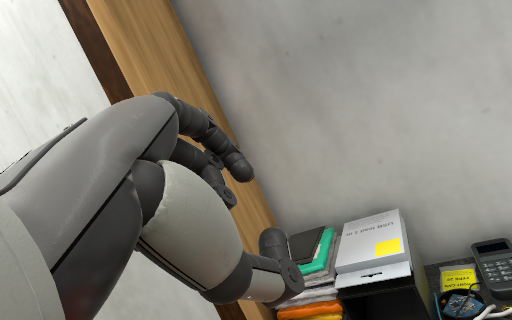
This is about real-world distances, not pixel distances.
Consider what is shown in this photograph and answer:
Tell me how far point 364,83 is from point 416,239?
0.731ft

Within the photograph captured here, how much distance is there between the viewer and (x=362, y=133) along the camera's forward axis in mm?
403

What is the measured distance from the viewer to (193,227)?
7.7cm

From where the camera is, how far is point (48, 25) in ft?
1.823

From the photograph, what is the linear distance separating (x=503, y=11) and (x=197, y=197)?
403 mm

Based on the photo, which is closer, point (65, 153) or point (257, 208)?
point (65, 153)

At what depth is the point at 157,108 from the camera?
0.321ft

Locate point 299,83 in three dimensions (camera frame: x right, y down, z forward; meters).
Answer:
(0.060, -0.105, 0.416)

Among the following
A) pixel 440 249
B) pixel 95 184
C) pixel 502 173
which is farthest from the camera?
pixel 440 249

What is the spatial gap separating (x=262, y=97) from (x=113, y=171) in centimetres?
38.7

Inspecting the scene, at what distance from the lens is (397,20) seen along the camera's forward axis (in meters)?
0.356

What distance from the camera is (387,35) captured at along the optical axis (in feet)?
1.193

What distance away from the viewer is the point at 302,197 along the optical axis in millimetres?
458

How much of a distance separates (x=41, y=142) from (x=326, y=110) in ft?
1.979

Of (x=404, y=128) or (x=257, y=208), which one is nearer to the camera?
(x=404, y=128)

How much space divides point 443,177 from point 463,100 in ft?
0.315

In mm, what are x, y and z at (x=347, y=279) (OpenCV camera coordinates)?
(97, 126, 319)

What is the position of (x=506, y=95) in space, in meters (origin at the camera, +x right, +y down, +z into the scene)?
(0.279, -0.072, 0.337)

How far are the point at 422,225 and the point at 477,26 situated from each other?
246 millimetres

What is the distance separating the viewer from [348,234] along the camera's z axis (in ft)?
1.292

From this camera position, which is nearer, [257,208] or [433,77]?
[433,77]

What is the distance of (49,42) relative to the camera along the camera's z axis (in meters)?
0.565

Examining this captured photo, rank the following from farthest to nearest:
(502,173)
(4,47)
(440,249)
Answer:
(4,47) > (440,249) > (502,173)
